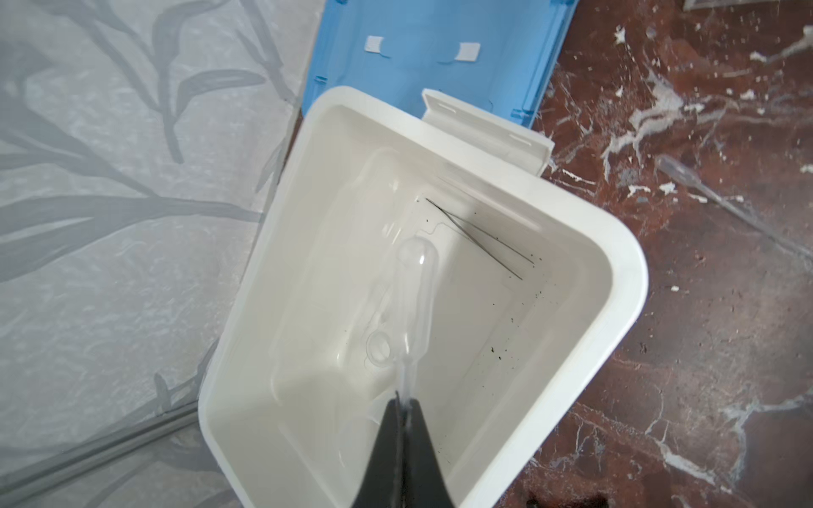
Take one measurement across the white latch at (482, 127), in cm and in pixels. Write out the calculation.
Physical size ≈ 9.4 cm
Opposite edges: (423, 98), (549, 160)
Size in the image = √((549 − 423)² + (160 − 98)²) = 140 px
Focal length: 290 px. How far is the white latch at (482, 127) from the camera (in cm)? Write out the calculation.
Distance = focal length × physical size / size in the image = 290 × 9.4 / 140 = 19.5 cm
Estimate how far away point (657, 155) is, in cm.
25.7
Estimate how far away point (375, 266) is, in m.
0.377
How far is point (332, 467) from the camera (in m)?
0.293
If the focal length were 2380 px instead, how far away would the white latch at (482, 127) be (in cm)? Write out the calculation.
Distance = focal length × physical size / size in the image = 2380 × 9.4 / 140 = 159.8 cm
